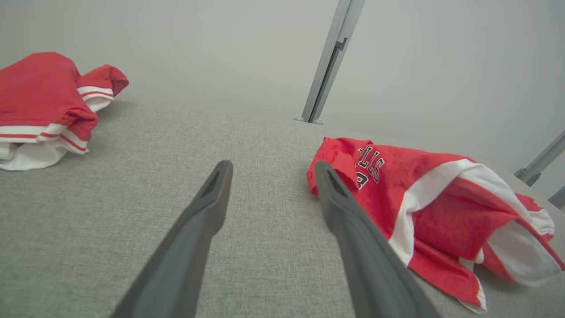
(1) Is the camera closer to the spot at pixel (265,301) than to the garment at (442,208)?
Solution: yes
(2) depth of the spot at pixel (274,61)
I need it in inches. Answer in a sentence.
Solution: The range from the camera to the spot at pixel (274,61) is 24.4 in.
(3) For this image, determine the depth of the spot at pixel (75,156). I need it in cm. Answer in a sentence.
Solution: The distance between the lens and the spot at pixel (75,156) is 22.3 cm.
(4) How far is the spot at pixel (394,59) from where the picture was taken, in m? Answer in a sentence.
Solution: The spot at pixel (394,59) sits 0.644 m from the camera.
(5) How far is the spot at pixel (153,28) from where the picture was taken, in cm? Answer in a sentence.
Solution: The spot at pixel (153,28) lies at roughly 54.8 cm from the camera.
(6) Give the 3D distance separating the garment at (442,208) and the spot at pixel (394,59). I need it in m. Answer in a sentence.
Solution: The distance from the garment at (442,208) to the spot at pixel (394,59) is 0.592 m.
